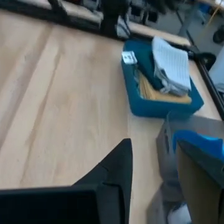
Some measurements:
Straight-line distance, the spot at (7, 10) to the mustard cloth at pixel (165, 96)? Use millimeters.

~567 mm

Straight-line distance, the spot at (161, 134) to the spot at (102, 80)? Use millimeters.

~228 mm

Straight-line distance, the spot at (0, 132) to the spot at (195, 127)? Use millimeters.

~403 mm

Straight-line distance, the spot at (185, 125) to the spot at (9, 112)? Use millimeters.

~372 mm

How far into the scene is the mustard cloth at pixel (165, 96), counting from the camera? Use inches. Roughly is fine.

~20 in

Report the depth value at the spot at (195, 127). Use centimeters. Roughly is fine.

~45 cm

